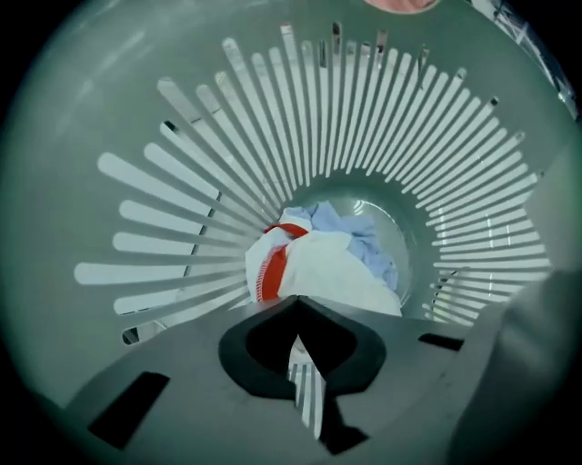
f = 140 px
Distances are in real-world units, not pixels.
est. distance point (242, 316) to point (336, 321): 5.4 cm
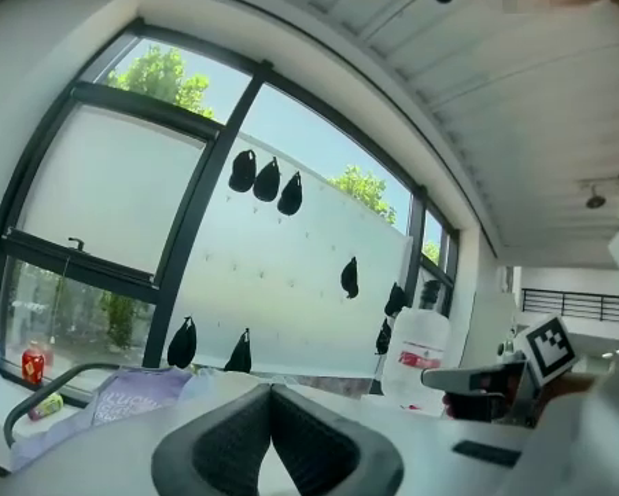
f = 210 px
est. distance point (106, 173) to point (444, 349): 172.9 cm
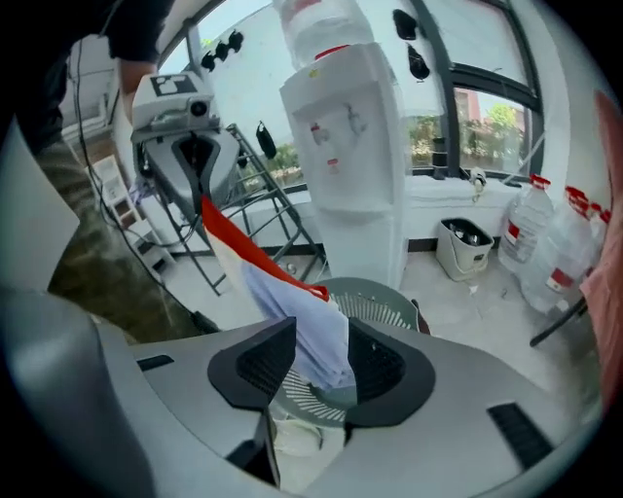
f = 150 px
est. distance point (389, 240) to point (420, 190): 44.3 cm
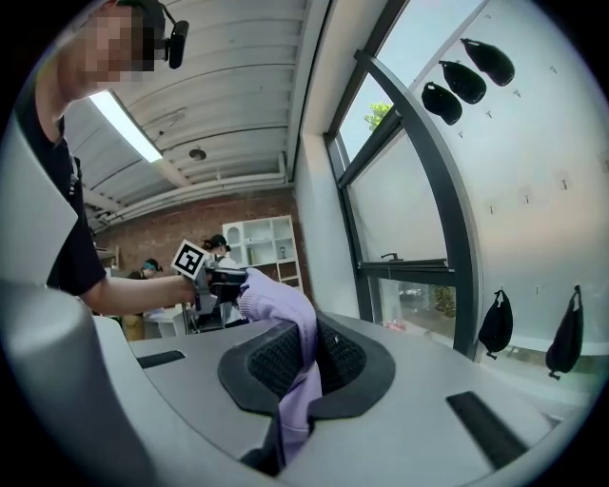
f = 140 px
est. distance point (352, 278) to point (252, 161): 221.7 cm
